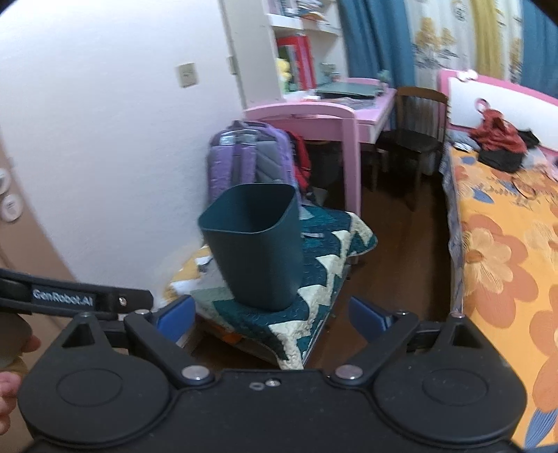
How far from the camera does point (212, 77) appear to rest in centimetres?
86.8

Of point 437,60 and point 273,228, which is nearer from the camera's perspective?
point 273,228

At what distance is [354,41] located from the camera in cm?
144.2

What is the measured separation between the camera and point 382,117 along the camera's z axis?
0.99 m

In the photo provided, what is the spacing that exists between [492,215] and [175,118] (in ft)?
4.23

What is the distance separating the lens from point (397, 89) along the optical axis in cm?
150.5

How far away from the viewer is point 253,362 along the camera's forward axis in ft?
3.18

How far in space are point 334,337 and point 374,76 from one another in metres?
1.82

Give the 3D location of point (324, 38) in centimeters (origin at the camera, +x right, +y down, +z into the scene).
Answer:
(37.4, -145.8, 146.6)

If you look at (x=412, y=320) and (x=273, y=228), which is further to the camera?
(x=273, y=228)

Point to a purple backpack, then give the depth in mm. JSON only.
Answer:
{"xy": [241, 156], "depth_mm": 851}

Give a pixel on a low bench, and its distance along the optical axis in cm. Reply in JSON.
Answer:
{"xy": [314, 278], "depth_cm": 77.8}

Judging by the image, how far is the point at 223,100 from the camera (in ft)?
3.13

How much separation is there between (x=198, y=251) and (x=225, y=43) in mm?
892

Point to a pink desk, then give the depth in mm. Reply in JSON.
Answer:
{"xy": [334, 115], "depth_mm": 876}

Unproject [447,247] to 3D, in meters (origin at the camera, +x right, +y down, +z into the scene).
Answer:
(0.992, 0.062, 1.239)

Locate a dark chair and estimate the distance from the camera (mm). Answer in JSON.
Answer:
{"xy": [412, 139], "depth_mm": 1452}

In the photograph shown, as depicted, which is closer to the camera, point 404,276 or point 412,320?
point 412,320

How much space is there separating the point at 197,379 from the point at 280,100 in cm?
110.1

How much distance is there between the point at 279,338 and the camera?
0.65 meters

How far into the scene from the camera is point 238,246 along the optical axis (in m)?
0.56

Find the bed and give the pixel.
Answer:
[505,261]
